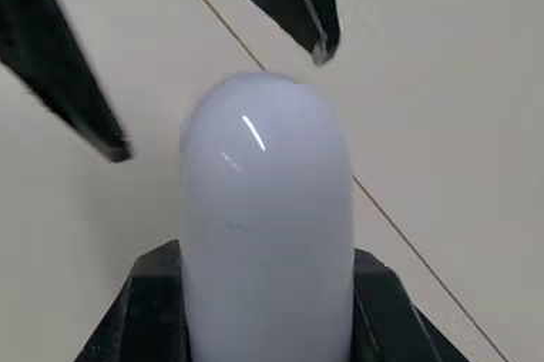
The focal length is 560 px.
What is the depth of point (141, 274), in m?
0.075
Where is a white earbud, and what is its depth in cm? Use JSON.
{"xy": [267, 183], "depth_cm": 6.2}
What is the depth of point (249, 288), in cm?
6.3
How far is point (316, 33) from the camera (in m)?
0.103
